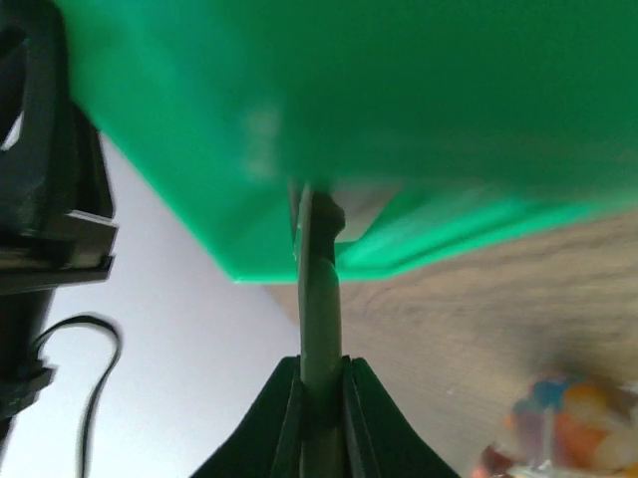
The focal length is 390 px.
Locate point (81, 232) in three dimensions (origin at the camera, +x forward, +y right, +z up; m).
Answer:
(0.146, -0.089, 0.002)

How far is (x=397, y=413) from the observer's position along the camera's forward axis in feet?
0.210

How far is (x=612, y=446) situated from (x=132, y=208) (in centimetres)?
66.0

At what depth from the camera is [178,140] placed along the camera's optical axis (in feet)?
0.478

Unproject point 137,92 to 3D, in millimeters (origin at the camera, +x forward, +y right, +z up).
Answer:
(145, -67, 55)

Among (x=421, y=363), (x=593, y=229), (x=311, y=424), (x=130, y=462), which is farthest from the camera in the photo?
(x=130, y=462)

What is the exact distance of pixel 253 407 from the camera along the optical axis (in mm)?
67

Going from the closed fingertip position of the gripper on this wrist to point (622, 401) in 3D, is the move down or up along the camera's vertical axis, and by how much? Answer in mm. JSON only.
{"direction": "down", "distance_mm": 28}

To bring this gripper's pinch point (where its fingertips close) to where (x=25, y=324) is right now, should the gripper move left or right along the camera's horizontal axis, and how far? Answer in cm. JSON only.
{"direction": "left", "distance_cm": 10.4}

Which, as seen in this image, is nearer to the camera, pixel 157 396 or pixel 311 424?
pixel 311 424

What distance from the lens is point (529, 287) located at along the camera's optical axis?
148 millimetres

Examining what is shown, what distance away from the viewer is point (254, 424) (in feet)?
0.200

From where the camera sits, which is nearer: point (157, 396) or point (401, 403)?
point (401, 403)

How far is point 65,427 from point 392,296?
1.910ft

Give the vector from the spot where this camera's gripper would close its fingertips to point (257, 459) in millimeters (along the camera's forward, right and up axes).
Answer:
(-43, -10, 4)

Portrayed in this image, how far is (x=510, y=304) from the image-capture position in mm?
164

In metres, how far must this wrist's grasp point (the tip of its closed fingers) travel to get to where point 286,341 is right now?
0.618

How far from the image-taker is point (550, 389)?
0.536 feet

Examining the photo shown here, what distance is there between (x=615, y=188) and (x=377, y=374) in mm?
374

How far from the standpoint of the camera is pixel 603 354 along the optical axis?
0.141 m

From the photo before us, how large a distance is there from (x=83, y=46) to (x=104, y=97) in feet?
0.067

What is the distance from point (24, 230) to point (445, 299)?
18.3cm

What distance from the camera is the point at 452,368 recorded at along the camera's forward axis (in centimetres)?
26.1

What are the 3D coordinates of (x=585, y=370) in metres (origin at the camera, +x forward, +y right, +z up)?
(0.156, 0.109, -0.053)

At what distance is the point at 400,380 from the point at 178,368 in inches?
15.87

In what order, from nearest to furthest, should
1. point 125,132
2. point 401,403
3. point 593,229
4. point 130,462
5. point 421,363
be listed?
point 593,229 < point 125,132 < point 421,363 < point 401,403 < point 130,462
